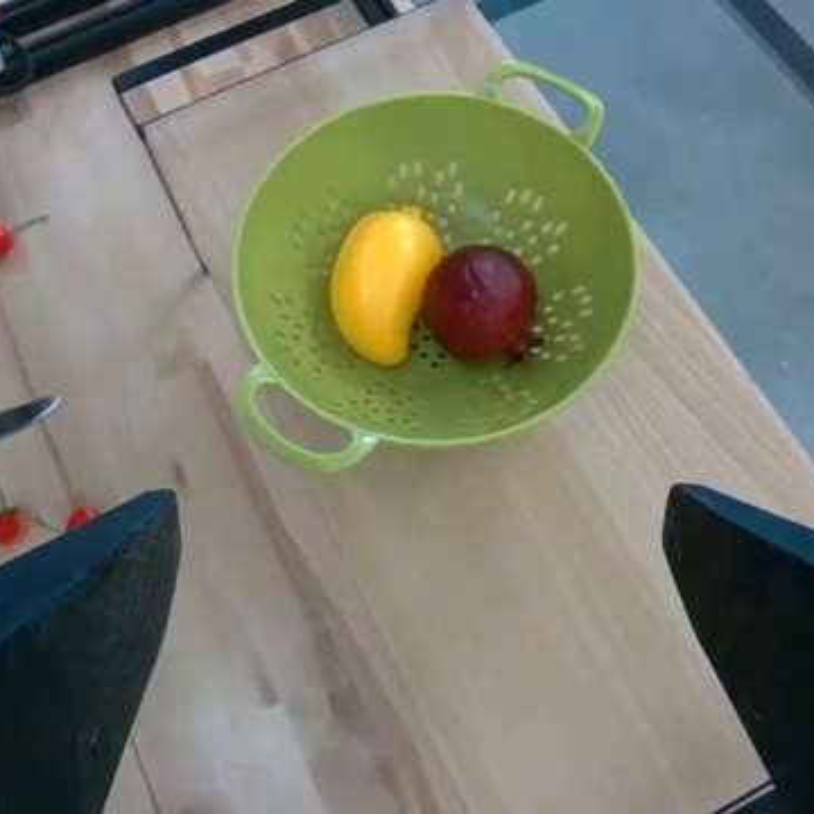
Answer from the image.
to point at the green colander how must the gripper move in left right and up down
Report lengths in centimetres. Answer: 3.8 cm left / 2.3 cm up.
I need the distance between the fingertips and the yellow fruit. Report lengths in centimetres. Answer: Around 20.4 cm.
Suppose you drive the end effector forward by 14 cm. Would you still come up short of the green colander? Answer: Yes.
